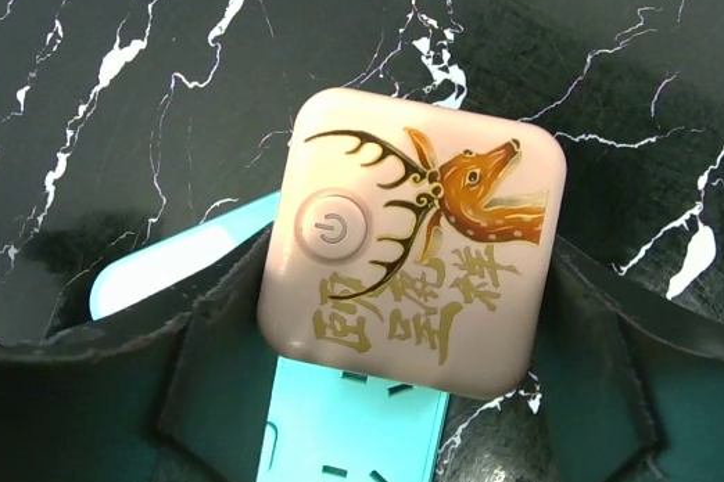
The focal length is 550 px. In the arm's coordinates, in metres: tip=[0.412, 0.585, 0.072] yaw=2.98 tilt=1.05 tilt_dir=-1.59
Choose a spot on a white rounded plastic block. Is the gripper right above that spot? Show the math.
White rounded plastic block: pixel (430, 305)
Spot straight below the gripper: (404, 235)
Offset right in the picture ~ 0.016 m
Offset up in the picture ~ -0.016 m
Picture right, in the arm's axes = (cos(yaw), sin(yaw)) = (cos(2.98), sin(2.98)) = (-0.987, 0.161)
Picture up, in the arm's axes = (-sin(yaw), cos(yaw)) = (-0.161, -0.987)
Move = offset right * picture right + offset up * picture up = 0.016 * (-0.987, 0.161) + (-0.016) * (-0.161, -0.987) = (-0.013, 0.018) m
Target = tip + move = (0.412, 0.585) + (-0.013, 0.018) = (0.399, 0.603) m
Distance to move = sqrt((-0.013)**2 + 0.018**2) = 0.022 m
Lined up (within 0.02 m)? 0.022 >= 0.02, so no
